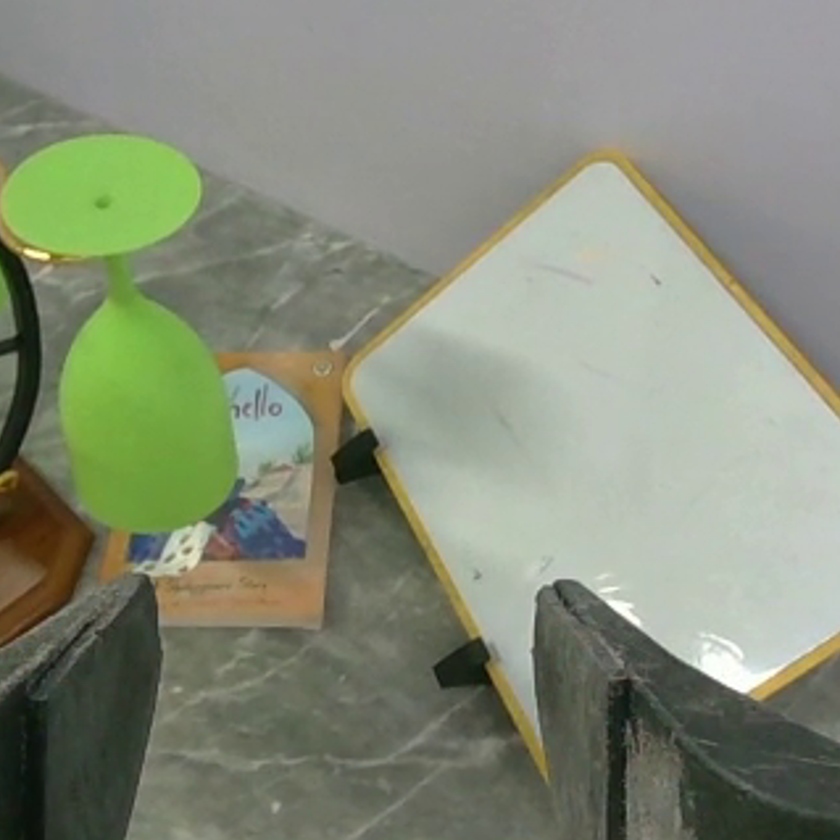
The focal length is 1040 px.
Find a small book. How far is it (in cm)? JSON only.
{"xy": [246, 570], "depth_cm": 58.1}
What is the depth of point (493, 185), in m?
0.645
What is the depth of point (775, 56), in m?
0.482
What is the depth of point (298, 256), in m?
0.745
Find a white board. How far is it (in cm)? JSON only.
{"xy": [591, 414], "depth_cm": 53.6}
